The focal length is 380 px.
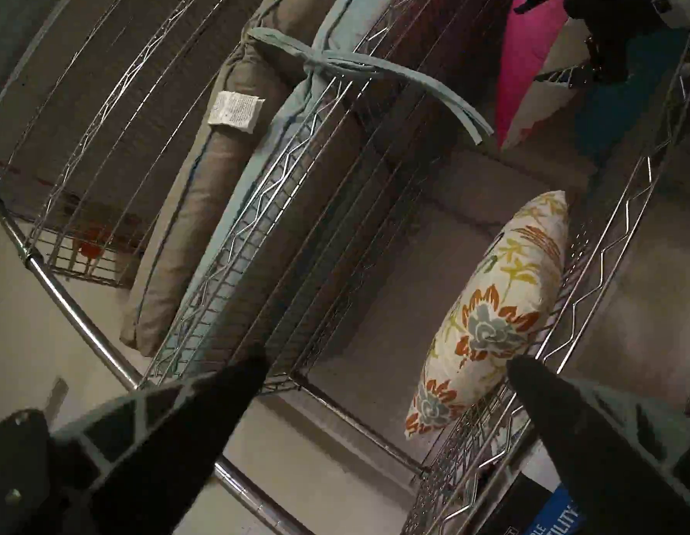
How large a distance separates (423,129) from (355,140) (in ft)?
0.806

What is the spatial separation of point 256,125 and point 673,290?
899 millimetres

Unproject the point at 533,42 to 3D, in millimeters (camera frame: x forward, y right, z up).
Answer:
(516, 284, 347)

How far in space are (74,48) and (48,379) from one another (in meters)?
1.117

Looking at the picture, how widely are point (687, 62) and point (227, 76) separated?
0.608m

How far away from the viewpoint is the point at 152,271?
0.558 m

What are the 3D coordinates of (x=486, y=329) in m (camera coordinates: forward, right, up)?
(0.374, 0.146, -0.064)

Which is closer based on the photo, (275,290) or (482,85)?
(275,290)

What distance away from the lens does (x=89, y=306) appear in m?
1.228

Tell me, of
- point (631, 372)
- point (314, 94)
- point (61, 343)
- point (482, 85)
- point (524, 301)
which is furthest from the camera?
point (61, 343)

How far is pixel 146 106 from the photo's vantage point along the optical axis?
702mm

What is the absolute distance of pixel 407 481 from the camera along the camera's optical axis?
78.7 centimetres

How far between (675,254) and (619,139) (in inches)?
12.71

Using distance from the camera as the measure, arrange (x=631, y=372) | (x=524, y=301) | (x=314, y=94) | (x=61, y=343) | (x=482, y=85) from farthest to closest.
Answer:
(x=61, y=343) > (x=482, y=85) > (x=631, y=372) > (x=314, y=94) > (x=524, y=301)

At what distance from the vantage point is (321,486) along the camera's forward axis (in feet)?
2.774

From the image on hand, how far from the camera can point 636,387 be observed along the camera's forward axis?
2.260 ft

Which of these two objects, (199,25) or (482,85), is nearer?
(199,25)

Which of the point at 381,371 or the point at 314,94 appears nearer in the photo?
the point at 314,94

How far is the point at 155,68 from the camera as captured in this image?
0.668 metres

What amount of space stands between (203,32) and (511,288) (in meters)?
0.726

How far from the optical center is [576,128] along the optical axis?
672 millimetres

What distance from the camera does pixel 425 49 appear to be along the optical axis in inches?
23.36

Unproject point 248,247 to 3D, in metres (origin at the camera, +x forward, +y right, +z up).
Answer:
(0.492, -0.125, 0.026)
